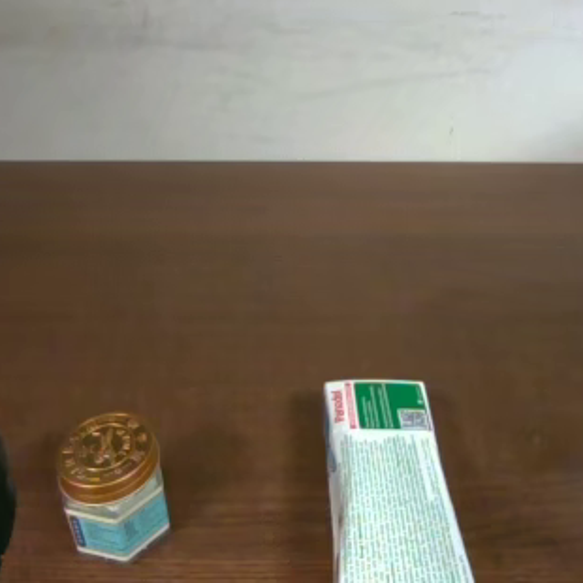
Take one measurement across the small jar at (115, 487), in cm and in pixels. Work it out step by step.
Actual size ≈ 3.9 cm
Edges: (62, 495), (163, 481)
Size in the image = √((163 - 62)² + (495 - 481)²) = 102 px
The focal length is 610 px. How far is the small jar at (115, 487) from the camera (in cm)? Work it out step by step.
Distance = focal length · actual size / size in the image = 610 · 3.9 / 102 = 23.3 cm
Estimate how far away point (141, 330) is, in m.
0.39
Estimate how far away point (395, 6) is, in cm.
55.3
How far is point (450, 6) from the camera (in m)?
0.55
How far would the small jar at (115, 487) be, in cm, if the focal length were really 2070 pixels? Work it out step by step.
Distance = focal length · actual size / size in the image = 2070 · 3.9 / 102 = 79.1 cm
